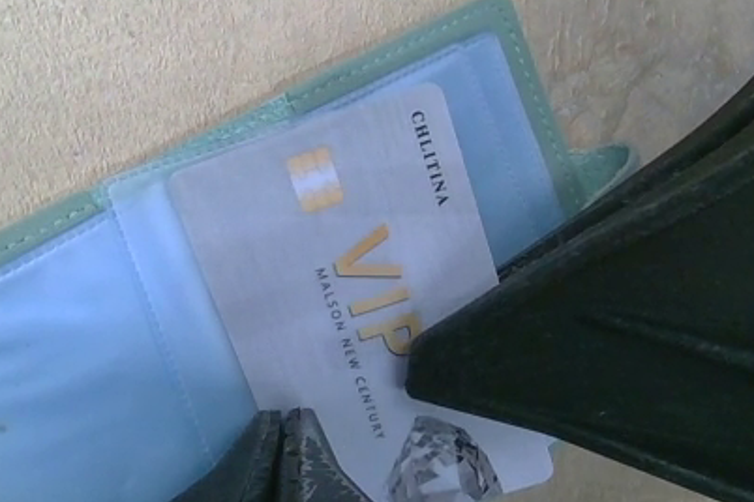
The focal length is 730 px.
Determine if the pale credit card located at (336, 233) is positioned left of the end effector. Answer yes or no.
no
